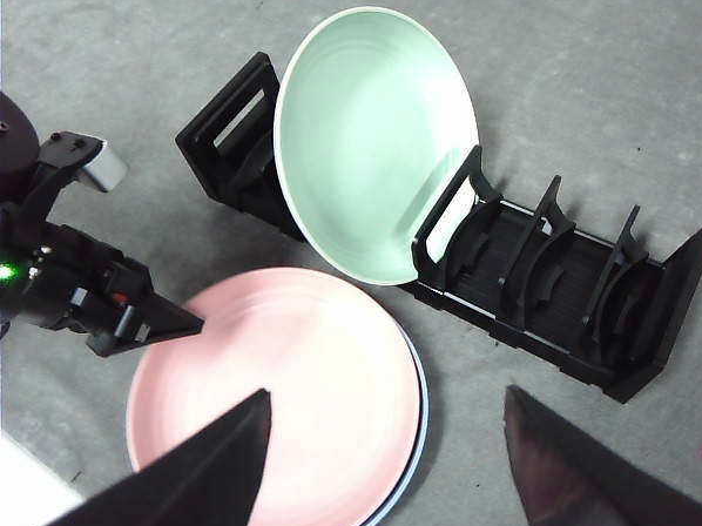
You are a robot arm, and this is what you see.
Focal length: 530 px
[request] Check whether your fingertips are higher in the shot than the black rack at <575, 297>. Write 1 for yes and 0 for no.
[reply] 0
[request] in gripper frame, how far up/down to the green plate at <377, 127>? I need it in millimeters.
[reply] Up: 32 millimeters
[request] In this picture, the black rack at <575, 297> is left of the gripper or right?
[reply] Right
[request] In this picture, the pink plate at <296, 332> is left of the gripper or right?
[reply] Left
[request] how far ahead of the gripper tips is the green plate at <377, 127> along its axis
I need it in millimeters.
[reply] 326 millimeters
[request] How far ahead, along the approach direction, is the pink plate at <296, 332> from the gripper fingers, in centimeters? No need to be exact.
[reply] 28 centimeters
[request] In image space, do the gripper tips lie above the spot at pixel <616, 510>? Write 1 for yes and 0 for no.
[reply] 1
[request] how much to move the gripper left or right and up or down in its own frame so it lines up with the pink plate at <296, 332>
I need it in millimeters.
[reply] Left: 72 millimeters, then down: 123 millimeters
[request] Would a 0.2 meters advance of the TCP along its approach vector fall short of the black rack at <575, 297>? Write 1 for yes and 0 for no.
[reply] 1
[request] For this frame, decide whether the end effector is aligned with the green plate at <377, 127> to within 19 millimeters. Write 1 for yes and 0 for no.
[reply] 0
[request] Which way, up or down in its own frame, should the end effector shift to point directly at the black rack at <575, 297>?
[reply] Down
